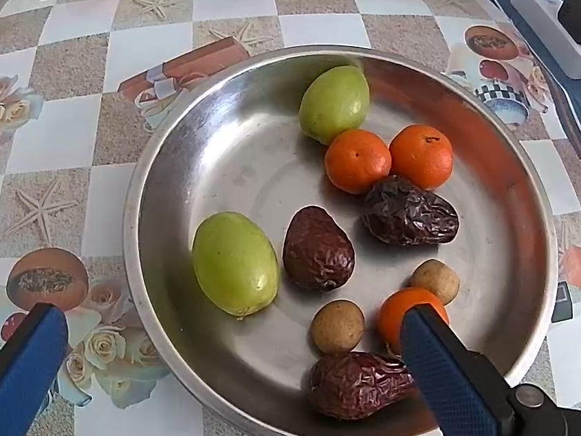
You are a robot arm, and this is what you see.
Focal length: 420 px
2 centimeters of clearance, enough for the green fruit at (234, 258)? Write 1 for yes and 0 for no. 0
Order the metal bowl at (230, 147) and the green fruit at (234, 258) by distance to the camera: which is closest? green fruit
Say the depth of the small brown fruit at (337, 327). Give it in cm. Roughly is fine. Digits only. 18
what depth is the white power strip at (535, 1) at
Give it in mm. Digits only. 296
